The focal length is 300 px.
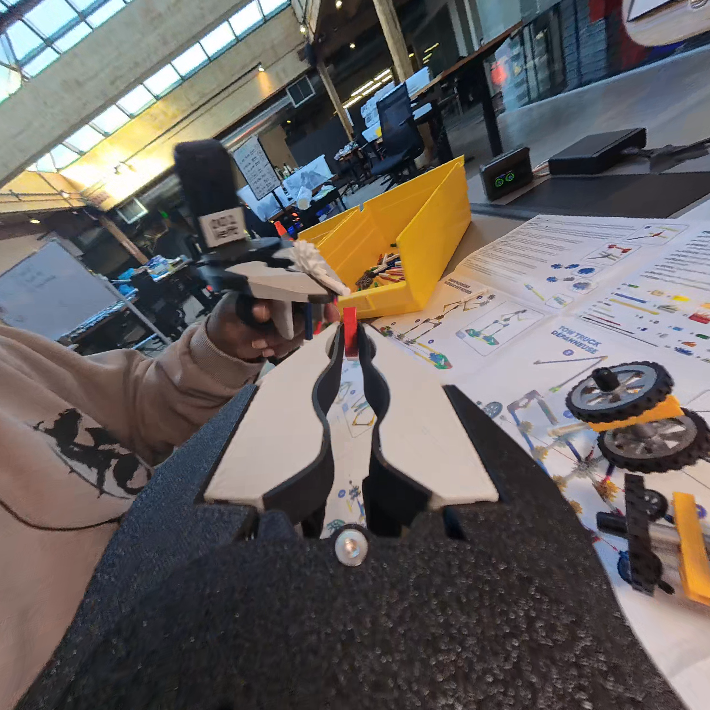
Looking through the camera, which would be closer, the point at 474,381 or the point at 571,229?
the point at 474,381

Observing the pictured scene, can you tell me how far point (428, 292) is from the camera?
15.80 inches

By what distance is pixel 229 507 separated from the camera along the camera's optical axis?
0.062 metres

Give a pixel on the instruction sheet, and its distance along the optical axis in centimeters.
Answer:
(519, 307), 30.1 centimeters

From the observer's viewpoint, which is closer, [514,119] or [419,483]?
[419,483]

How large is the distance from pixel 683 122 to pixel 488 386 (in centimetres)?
288.4

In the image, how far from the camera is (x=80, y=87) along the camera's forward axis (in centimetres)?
380.4

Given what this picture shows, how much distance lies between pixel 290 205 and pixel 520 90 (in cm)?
481.3

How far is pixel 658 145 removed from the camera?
175.6cm

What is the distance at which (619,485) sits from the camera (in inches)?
6.31

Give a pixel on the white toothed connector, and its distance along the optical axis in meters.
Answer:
(313, 261), 0.205 meters

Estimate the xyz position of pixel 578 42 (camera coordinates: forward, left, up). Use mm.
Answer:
(3666, -2756, 3843)

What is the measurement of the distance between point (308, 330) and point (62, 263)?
3.258 meters

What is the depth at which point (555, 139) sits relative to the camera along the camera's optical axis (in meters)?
2.800

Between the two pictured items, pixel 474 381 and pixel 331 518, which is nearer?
pixel 331 518

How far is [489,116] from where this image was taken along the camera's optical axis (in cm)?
276.0

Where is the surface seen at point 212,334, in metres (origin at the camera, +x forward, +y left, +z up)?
(0.310, 0.148, 0.021)

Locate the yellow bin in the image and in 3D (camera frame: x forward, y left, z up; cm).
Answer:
[434,238], at (40.3, -10.7, 15.8)

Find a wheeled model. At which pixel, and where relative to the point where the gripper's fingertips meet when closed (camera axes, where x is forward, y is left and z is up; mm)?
(638,418), offset (0, -145, -47)

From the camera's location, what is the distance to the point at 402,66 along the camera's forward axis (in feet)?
14.594

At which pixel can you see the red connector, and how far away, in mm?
(349, 332), 136 mm

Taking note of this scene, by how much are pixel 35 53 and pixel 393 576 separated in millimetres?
7443
